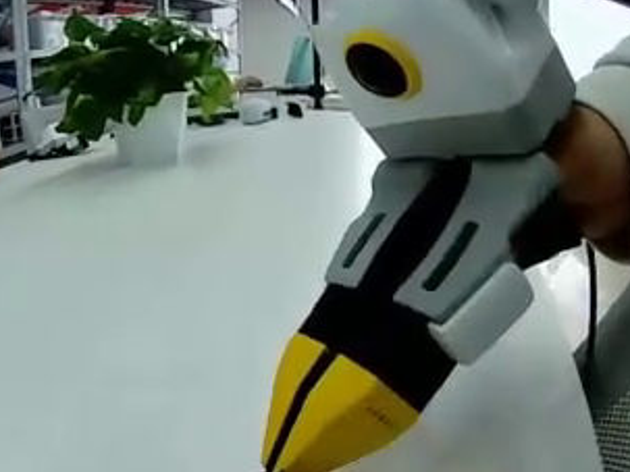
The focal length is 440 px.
the spot at pixel [159, 67] depth value (cm) = 68.1
camera-to-spot at pixel [177, 375] distance (cm) = 20.9
camera range to the spot at pixel [219, 423] (cm) = 17.9
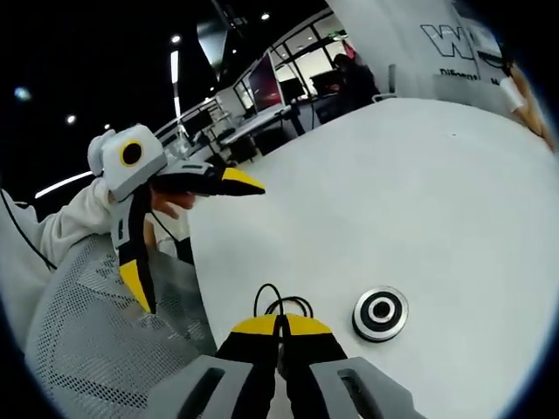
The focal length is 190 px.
the spot at pixel [399, 239] depth value (cm) = 16.0
camera-to-spot at pixel [371, 185] distance (cm) = 24.1
camera range to the spot at pixel [169, 280] (cm) = 22.2
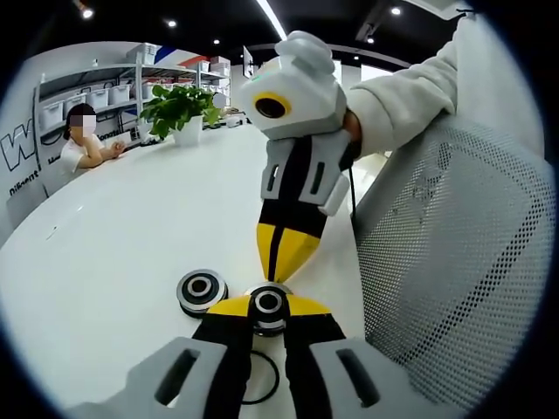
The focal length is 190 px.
the spot at pixel [221, 103] depth value (cm) = 197.3
camera-to-wheel @ [268, 317] distance (cm) = 11.7
camera range to the spot at pixel [135, 199] (cm) = 29.8
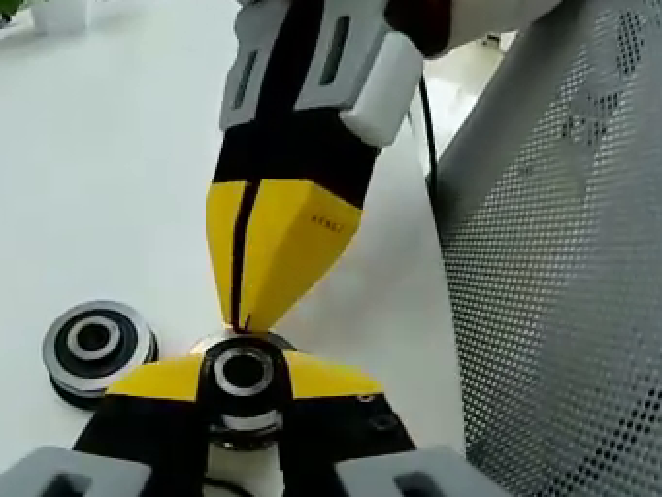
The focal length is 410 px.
the spot at pixel [385, 156] depth value (cm) = 28.7
camera-to-spot at pixel [105, 437] distance (cm) = 6.9
camera range to the spot at pixel [255, 332] (cm) = 14.4
